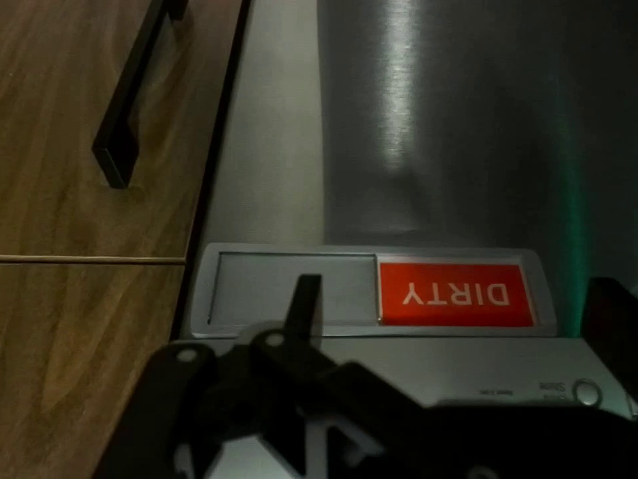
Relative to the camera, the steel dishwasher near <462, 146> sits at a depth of 30.5cm.
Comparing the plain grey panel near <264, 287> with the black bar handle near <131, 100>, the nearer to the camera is the plain grey panel.
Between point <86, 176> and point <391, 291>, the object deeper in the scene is point <86, 176>.
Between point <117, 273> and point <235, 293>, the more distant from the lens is point <117, 273>.
